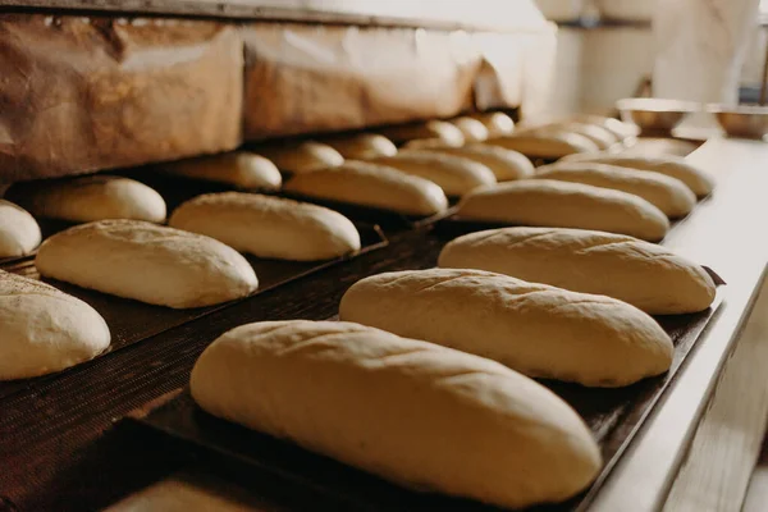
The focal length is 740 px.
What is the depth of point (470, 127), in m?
3.91
